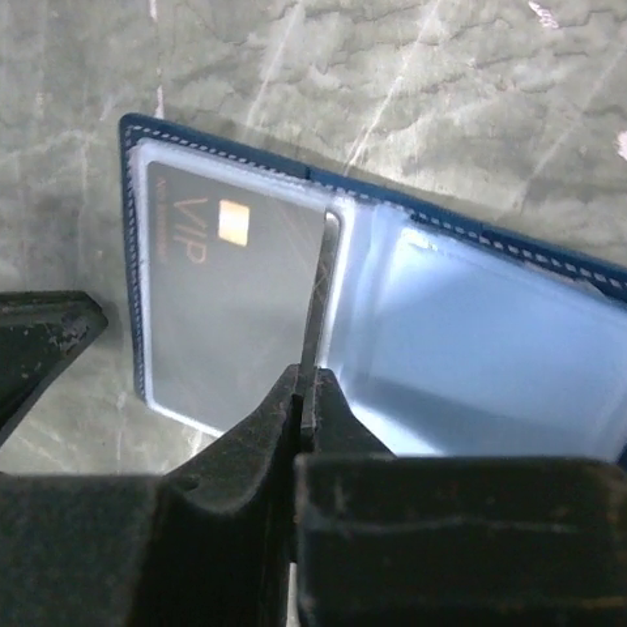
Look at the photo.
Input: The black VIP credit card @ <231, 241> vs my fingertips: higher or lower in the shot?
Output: Higher.
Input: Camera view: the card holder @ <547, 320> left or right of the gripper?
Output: Right.
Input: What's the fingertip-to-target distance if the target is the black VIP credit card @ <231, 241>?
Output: 4.4cm.
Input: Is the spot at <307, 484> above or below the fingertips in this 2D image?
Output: Below.
